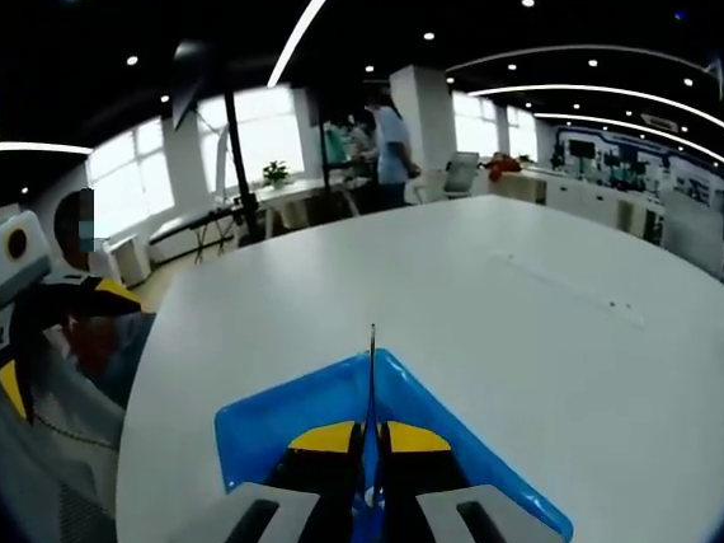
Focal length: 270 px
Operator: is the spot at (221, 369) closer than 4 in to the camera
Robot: no
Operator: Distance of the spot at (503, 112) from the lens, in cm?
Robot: The spot at (503, 112) is at a depth of 463 cm.
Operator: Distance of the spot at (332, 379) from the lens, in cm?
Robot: The spot at (332, 379) appears at a camera distance of 16 cm.
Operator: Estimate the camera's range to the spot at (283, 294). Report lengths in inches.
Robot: The spot at (283, 294) sits 15 in from the camera.
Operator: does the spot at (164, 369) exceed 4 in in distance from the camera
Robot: yes
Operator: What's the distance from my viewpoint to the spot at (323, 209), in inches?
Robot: The spot at (323, 209) has a depth from the camera of 103 in.
